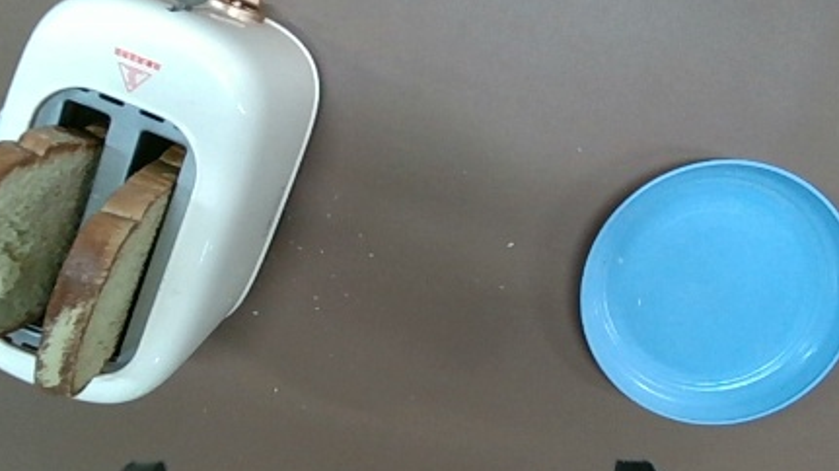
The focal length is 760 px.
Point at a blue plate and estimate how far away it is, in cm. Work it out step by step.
Pixel: (723, 285)
Endpoints: (721, 160), (721, 423)
Apparent span = 423 - 160 = 263 px
Actual span ~ 20.0 cm
Distance from the camera = focal length * actual span / apparent span = 760 * 20.0 / 263 = 57.8 cm
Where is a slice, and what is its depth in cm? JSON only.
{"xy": [4, 220], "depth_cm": 34.1}
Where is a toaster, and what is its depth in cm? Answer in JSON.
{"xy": [195, 71], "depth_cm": 37.3}
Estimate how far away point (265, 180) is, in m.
0.441
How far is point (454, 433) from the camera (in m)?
0.585
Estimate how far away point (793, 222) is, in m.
0.538
